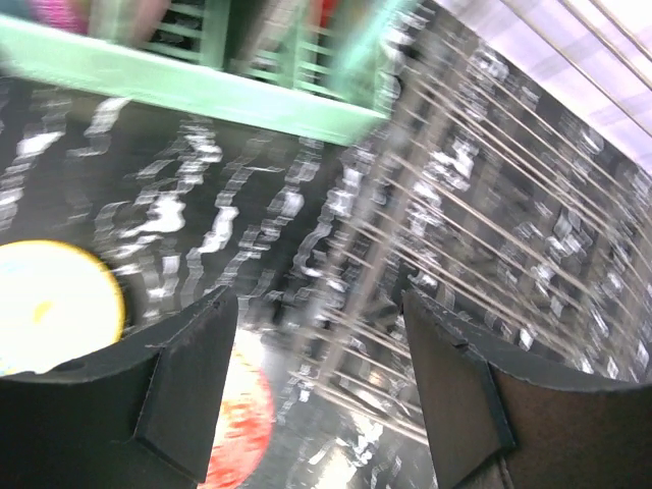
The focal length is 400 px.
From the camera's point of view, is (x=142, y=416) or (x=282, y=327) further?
(x=282, y=327)

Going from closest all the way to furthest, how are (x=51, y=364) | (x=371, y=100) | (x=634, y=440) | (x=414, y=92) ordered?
(x=634, y=440) → (x=51, y=364) → (x=371, y=100) → (x=414, y=92)

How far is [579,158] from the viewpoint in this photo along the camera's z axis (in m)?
0.598

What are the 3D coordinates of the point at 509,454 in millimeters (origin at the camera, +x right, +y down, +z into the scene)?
(32, 36, 69)

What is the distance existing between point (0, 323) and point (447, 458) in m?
0.375

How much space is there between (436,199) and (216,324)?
16.82 inches

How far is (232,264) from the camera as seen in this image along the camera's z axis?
0.409 meters

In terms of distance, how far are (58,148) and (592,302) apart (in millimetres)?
703

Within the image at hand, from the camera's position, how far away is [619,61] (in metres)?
0.503

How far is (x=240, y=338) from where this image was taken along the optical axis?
1.335 feet

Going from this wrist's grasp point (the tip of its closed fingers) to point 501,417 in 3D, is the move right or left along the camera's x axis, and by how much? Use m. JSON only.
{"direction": "right", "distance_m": 0.034}

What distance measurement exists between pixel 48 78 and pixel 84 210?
123 mm

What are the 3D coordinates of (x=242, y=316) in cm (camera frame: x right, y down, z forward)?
(-8.7, 7.0, 40.9)

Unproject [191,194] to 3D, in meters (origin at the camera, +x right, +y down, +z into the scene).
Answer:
(-0.137, -0.055, 0.399)

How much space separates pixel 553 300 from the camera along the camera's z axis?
0.560 m

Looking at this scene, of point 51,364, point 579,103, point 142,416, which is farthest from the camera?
point 579,103

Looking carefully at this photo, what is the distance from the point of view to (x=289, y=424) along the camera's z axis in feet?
1.373

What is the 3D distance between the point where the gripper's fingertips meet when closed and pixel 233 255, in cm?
27.8

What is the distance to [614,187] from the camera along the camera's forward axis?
0.621 meters

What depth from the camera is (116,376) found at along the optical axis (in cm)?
6.7

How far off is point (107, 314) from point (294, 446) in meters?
0.232

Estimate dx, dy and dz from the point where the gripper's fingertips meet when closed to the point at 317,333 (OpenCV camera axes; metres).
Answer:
(-0.009, 0.074, 0.286)

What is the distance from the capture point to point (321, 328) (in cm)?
43.8

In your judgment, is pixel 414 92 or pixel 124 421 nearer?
pixel 124 421

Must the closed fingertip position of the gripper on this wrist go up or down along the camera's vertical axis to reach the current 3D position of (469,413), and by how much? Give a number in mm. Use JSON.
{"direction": "down", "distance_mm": 17}

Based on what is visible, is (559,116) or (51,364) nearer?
(51,364)

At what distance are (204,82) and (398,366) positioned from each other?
364 millimetres
